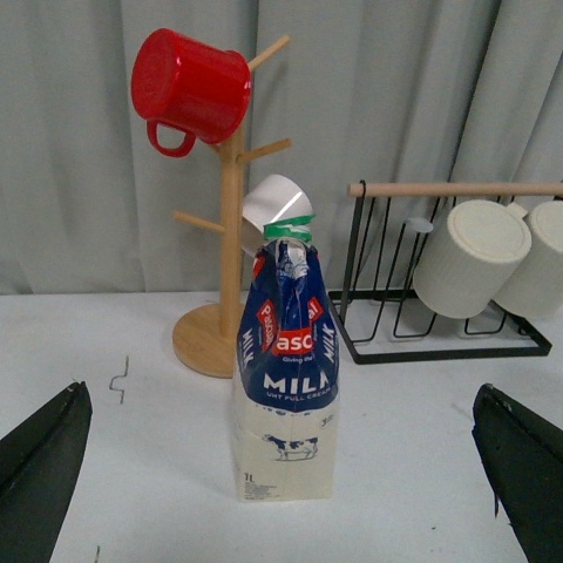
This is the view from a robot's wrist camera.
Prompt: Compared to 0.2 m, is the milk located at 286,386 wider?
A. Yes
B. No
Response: B

